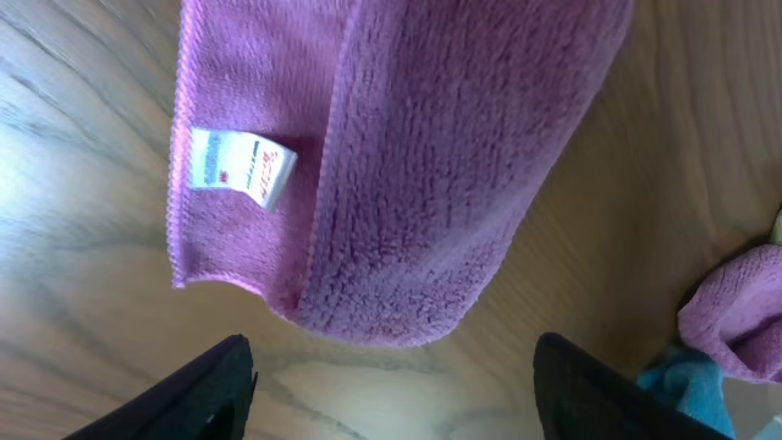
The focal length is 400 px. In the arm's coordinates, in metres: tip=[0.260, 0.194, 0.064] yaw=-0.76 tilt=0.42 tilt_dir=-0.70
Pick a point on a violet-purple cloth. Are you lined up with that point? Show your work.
Violet-purple cloth: pixel (731, 313)
Spot straight below the gripper: (308, 233)
Gap right in the image ≈ 0.321 m
Gap up in the image ≈ -0.120 m
Image right, in the arm's axes = (cos(yaw), sin(yaw)) = (cos(-0.76), sin(-0.76)) = (0.725, -0.689)
Image up, in the arm's axes = (-sin(yaw), cos(yaw)) = (0.689, 0.725)
Move = gap right * image right + gap up * image up = 0.321 * (0.725, -0.689) + (-0.120) * (0.689, 0.725) = (0.150, -0.308) m
Target = tip + move = (0.260, 0.194) + (0.150, -0.308) = (0.410, -0.114) m
Distance to move = sqrt(0.150^2 + (-0.308)^2) = 0.343 m
Lined up (within 0.02 m)? 0.343 >= 0.02, so no
